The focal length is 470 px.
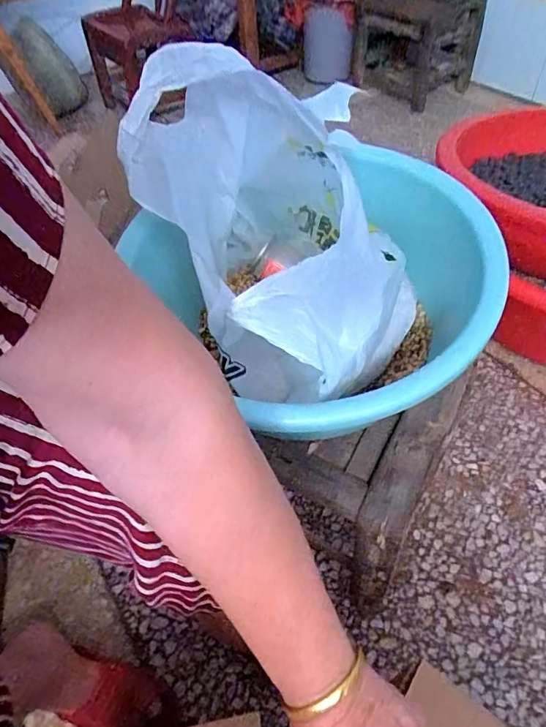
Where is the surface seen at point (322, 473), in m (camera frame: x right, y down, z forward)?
(0.051, 0.115, 0.492)

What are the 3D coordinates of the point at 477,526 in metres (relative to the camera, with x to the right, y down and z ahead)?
(0.314, 0.251, 0.726)

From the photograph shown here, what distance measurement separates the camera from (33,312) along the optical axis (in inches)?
7.89

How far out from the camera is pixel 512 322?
2.828ft

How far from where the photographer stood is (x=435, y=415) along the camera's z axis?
498mm

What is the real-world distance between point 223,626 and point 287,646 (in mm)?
401

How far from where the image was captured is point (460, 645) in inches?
24.73

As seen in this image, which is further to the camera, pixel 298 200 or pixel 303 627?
pixel 298 200

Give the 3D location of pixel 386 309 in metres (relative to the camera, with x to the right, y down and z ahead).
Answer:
(0.108, -0.051, 0.451)

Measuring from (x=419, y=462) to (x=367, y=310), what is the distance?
0.550 feet

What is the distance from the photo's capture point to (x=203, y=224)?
0.490m

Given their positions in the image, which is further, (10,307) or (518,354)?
(518,354)

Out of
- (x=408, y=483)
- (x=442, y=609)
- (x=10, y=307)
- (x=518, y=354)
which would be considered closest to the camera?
(x=10, y=307)

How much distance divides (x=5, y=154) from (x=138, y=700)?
621mm

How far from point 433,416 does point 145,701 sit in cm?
48.0

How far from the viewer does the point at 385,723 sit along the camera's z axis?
314mm

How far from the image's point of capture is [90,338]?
0.220 m

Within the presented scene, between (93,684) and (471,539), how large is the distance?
549 millimetres

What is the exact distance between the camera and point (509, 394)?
87.7cm

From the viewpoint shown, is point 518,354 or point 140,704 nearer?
point 140,704

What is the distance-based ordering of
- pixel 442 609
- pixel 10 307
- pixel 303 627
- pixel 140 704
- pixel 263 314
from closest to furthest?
pixel 10 307 < pixel 303 627 < pixel 263 314 < pixel 140 704 < pixel 442 609

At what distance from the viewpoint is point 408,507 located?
448mm

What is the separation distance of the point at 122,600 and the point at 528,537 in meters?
0.607
